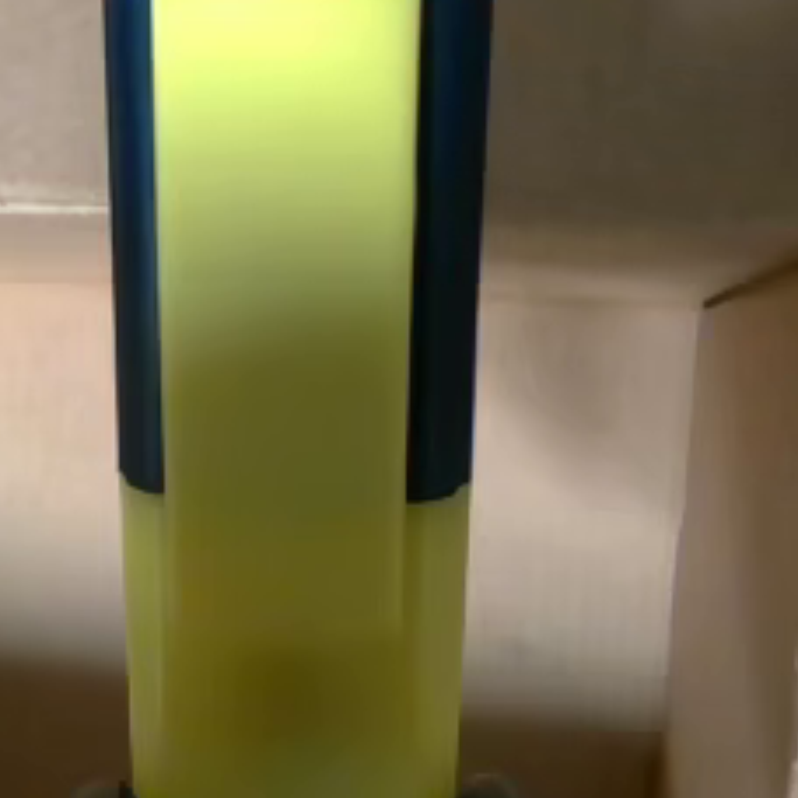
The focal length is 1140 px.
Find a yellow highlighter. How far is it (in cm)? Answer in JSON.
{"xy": [299, 68], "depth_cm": 6.6}
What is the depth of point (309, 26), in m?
0.066
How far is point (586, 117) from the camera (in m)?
0.121
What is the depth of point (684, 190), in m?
0.118
